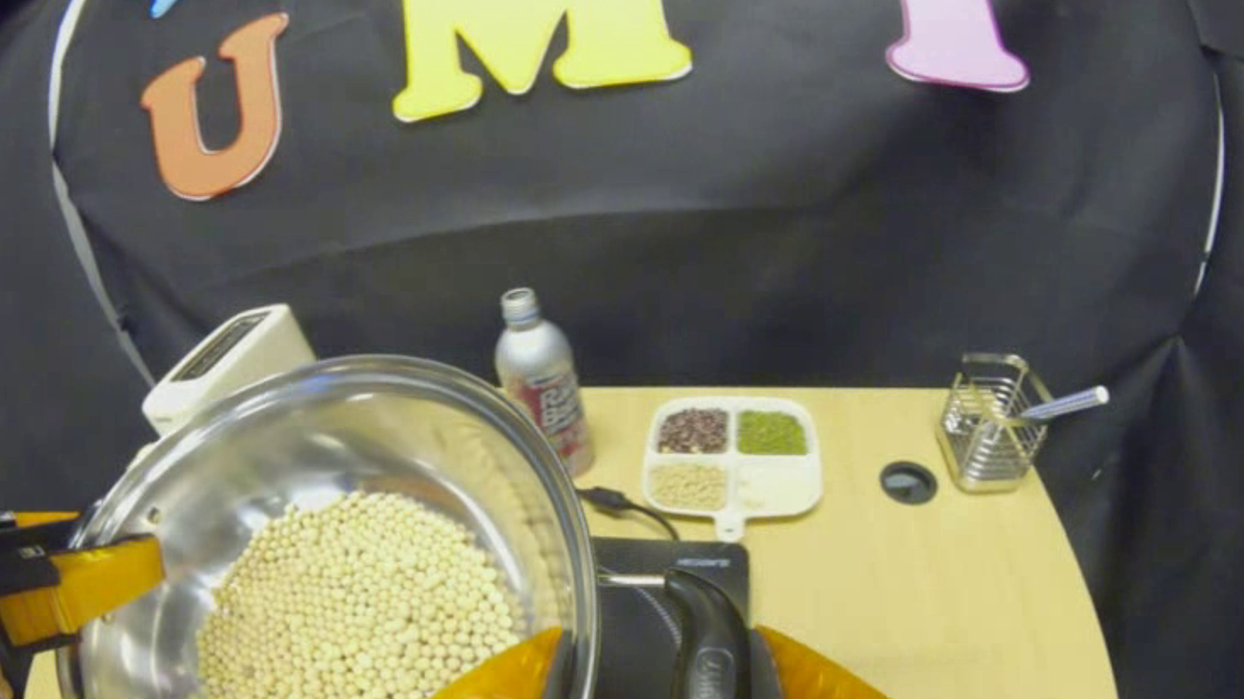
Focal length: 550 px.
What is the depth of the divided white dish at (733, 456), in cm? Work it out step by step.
Physical size ≈ 16.2 cm
Edge pixels: (644, 467), (821, 467)
Apparent size = 821 − 644 = 177 px
Depth = focal length × physical size / apparent size = 550 × 16.2 / 177 = 50.3 cm
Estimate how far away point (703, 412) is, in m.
0.563
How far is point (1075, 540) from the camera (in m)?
0.812
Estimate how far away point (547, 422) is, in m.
0.472
